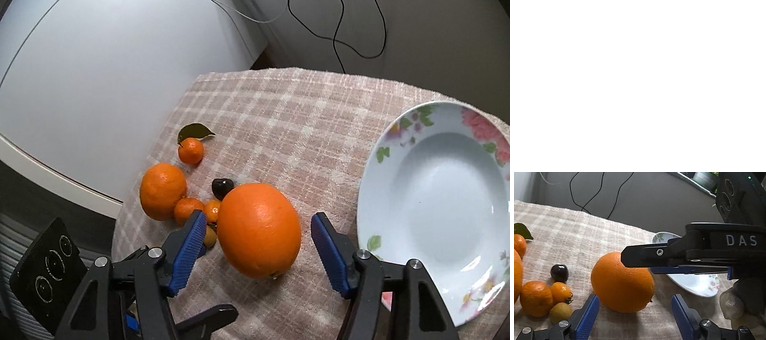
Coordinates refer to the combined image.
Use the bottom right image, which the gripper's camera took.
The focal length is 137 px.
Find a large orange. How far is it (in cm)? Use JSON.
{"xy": [622, 282], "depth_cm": 12.9}
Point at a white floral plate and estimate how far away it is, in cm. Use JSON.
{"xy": [696, 285], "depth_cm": 25.7}
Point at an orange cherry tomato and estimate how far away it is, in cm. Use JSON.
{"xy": [561, 292], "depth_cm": 13.2}
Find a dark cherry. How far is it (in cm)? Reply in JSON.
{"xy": [559, 272], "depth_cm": 14.9}
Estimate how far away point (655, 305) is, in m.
0.194
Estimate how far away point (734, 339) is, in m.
0.057
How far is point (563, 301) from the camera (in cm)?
13.0
